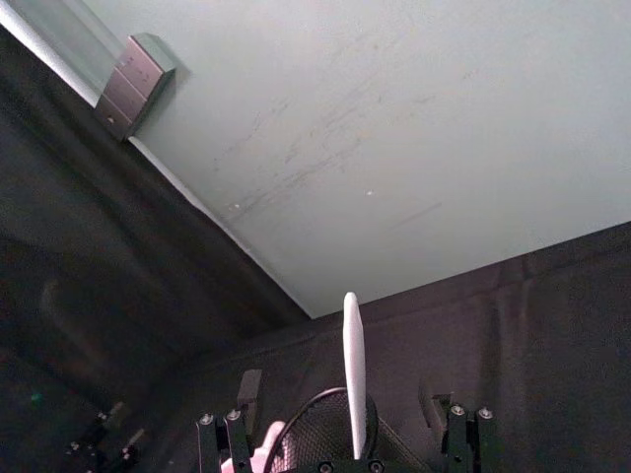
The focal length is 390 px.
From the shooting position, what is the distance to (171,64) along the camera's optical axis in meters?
0.782

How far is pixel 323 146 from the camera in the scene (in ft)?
2.545

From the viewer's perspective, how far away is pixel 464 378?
34.6 centimetres

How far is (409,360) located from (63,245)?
83.4 cm

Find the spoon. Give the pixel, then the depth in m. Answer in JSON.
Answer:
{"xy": [353, 369], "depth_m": 0.198}

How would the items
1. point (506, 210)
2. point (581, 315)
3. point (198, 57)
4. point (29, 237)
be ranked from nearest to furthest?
point (581, 315) < point (506, 210) < point (198, 57) < point (29, 237)

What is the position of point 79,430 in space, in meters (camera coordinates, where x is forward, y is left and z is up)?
(0.842, 0.515, -0.422)

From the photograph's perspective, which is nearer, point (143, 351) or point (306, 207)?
point (306, 207)

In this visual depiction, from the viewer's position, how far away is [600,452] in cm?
24.3

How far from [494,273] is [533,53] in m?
0.356

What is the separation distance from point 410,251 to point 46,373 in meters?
0.832

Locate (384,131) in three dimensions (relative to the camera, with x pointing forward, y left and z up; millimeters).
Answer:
(709, -126, 194)

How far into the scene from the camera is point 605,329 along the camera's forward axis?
290 mm

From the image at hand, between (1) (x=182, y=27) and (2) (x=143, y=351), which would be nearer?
(1) (x=182, y=27)

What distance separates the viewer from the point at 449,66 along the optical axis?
60.2cm

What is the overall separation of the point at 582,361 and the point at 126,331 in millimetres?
936

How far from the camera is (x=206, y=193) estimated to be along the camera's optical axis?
99.3 centimetres

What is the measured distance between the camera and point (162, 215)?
3.192ft
